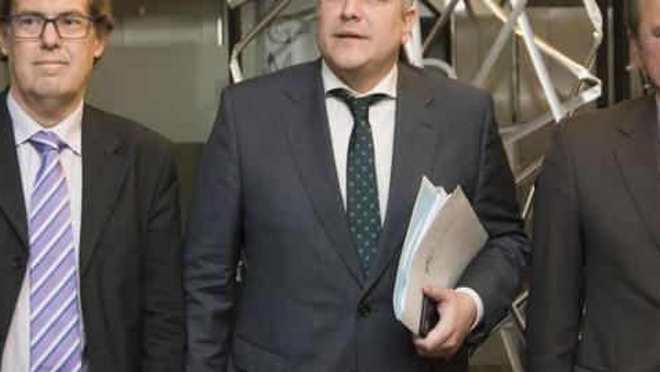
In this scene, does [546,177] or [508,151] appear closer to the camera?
[546,177]

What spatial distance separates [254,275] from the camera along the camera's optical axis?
202cm

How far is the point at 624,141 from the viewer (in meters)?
2.01

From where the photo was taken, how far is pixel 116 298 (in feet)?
6.39

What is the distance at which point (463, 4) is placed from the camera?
4.38m

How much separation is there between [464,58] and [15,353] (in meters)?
2.79

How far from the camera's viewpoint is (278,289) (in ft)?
6.47

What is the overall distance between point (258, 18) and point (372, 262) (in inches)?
107

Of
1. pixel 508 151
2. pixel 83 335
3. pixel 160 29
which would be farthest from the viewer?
pixel 160 29

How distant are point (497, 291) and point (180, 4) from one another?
299cm

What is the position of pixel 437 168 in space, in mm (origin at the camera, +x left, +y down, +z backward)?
(-192, -32, -1997)

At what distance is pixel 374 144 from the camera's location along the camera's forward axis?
2026mm

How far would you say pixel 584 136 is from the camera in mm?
2042

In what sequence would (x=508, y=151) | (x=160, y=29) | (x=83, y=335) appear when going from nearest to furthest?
(x=83, y=335)
(x=508, y=151)
(x=160, y=29)

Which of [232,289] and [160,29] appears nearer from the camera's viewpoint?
[232,289]

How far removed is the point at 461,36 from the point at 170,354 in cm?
267

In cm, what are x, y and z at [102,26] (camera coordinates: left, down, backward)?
(41, -29, -205)

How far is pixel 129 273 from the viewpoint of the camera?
1.98 metres

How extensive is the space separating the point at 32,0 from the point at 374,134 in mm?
645

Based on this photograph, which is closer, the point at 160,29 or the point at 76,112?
the point at 76,112

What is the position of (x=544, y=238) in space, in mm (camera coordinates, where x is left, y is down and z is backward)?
(-389, 95, -2015)

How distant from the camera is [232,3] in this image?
3855 millimetres

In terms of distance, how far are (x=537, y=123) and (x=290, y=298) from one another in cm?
175
